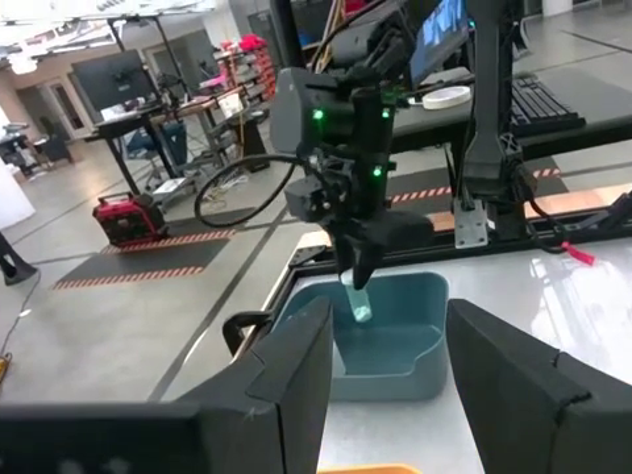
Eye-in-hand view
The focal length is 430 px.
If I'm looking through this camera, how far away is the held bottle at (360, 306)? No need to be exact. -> 0.5 m
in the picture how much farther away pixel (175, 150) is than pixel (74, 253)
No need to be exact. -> 0.8 m
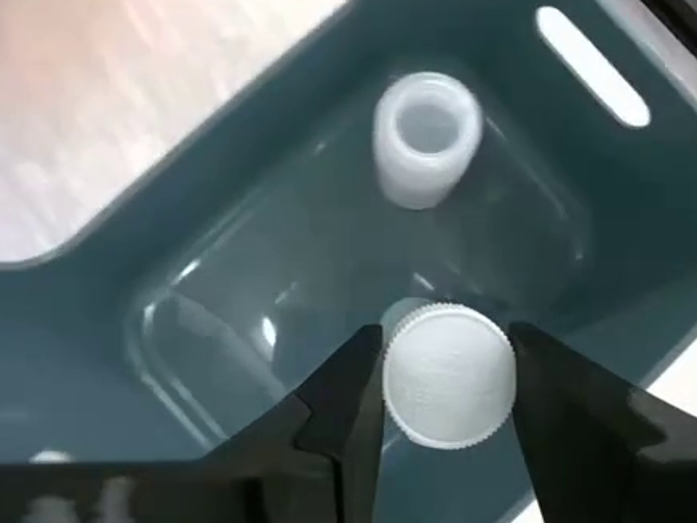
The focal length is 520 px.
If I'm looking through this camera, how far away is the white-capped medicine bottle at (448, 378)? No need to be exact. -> 0.1 m
